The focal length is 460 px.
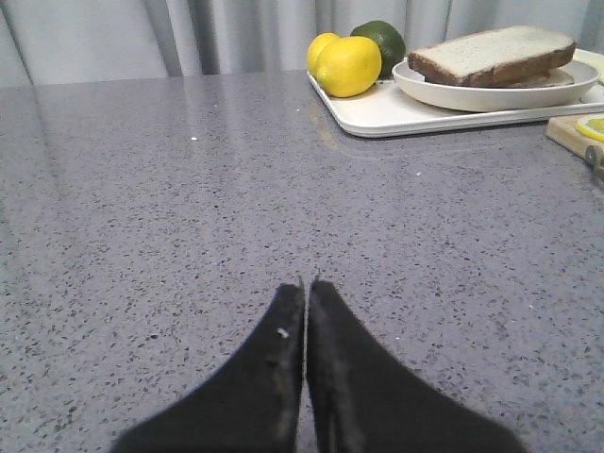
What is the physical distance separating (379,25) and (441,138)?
244 mm

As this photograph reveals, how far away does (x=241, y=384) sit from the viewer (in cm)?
7.3

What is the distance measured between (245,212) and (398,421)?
0.810ft

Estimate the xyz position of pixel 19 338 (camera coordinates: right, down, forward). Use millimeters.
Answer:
(-128, 60, 211)

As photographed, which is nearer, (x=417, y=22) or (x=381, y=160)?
(x=381, y=160)

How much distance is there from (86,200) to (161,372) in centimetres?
18.8

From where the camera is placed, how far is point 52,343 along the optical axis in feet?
0.68

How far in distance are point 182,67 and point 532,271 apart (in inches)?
23.13

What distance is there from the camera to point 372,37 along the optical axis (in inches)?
22.45

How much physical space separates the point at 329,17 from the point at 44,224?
53.8 centimetres

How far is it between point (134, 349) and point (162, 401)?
3.4 cm

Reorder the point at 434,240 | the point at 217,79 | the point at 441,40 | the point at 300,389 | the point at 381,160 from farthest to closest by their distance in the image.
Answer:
the point at 441,40 > the point at 217,79 > the point at 381,160 > the point at 434,240 > the point at 300,389

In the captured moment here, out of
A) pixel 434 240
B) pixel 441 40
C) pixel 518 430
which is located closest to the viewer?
pixel 518 430

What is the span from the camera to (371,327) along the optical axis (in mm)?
204

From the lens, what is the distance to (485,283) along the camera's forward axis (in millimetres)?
223

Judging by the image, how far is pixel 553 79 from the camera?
462 mm

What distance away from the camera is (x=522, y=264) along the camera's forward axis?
0.23 m

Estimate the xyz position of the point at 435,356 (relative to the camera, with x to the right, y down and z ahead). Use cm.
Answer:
(5.4, 6.1, 18.8)

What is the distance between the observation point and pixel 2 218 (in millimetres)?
316

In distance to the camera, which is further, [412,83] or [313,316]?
[412,83]

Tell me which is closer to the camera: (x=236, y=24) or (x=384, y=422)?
(x=384, y=422)

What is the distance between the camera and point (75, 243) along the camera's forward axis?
0.923ft

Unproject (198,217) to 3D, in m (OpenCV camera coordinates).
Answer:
(-0.067, 0.008, 0.300)
